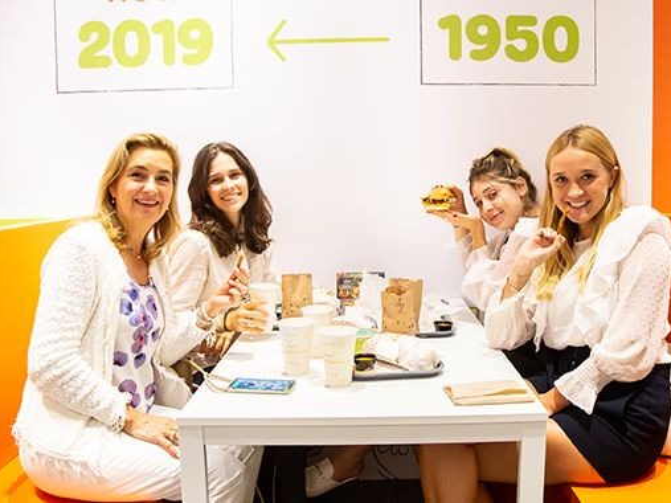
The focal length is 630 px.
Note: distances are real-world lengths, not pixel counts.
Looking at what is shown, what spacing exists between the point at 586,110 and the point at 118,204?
6.85ft

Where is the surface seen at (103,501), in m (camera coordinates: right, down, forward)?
(-0.61, 0.66, 1.71)

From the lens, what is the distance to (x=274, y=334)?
2163 mm

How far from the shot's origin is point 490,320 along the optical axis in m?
1.95

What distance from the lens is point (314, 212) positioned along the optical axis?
2.96 metres

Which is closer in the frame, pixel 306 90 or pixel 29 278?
pixel 29 278

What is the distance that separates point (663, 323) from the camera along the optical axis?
169cm

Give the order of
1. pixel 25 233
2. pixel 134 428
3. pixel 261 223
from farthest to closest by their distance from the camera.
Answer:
pixel 261 223 → pixel 25 233 → pixel 134 428

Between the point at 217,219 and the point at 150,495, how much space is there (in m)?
1.31

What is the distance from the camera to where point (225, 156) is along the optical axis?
2726 millimetres

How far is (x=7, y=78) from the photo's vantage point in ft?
9.78

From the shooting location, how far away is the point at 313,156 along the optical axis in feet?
9.65

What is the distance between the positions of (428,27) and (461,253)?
1.04 m

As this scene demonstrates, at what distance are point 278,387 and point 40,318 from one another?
68cm

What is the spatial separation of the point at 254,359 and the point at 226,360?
0.26 ft

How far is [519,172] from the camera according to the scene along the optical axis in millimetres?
2721

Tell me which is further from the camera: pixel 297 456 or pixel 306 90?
pixel 306 90

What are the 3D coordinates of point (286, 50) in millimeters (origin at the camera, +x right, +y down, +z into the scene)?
(-221, -912, 2889)

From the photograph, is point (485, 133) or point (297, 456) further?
point (485, 133)

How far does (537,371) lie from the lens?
2.17m

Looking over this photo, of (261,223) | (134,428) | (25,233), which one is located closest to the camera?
(134,428)

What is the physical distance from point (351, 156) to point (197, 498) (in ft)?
5.96

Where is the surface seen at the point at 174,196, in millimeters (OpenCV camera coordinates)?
(-546, -187, 2181)
